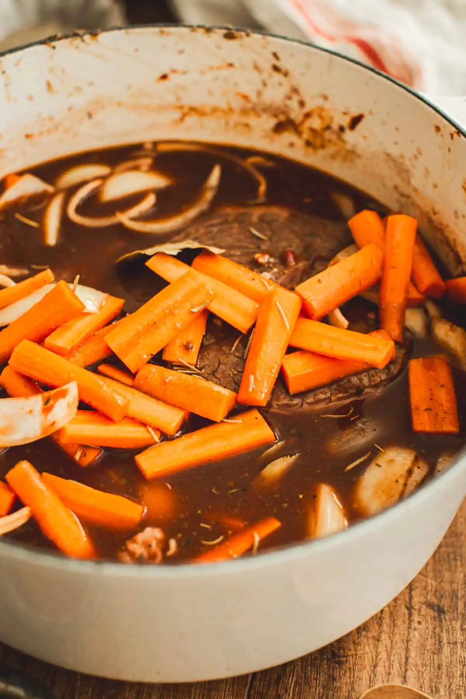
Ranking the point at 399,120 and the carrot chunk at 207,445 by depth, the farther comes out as the point at 399,120.
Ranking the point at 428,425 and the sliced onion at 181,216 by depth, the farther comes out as the sliced onion at 181,216.
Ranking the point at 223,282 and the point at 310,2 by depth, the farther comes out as the point at 310,2.
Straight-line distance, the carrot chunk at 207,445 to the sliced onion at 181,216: 186 mm.
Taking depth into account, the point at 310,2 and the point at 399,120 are 140 mm apart.
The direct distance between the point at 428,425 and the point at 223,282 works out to 135 mm.
